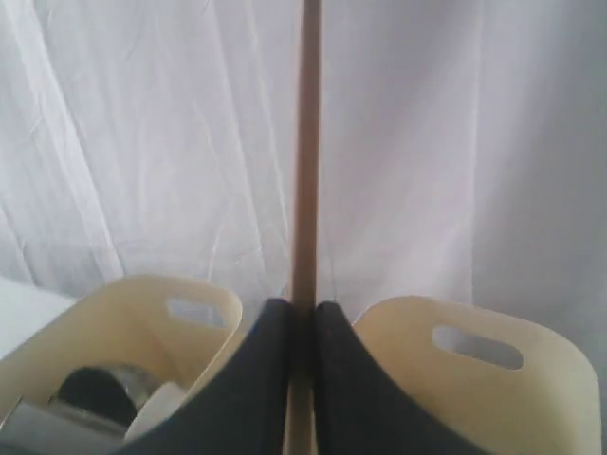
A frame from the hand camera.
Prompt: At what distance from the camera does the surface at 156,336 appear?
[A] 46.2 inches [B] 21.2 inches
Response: [B]

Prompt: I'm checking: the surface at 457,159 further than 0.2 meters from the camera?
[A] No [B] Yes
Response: [B]

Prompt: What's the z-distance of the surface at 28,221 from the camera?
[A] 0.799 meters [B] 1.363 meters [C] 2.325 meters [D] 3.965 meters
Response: [A]

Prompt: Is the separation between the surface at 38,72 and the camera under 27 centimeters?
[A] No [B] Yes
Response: [A]

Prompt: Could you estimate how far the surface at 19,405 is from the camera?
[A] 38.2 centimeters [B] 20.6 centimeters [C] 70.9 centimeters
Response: [A]

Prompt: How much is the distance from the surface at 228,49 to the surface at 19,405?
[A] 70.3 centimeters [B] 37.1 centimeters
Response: [B]

